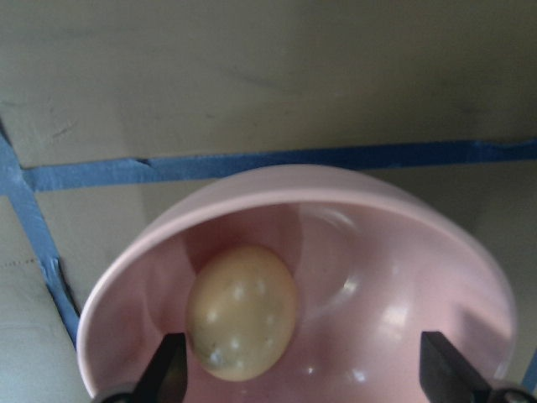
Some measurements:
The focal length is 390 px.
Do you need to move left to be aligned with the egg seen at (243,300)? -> yes
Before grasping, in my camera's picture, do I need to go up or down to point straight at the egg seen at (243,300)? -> up
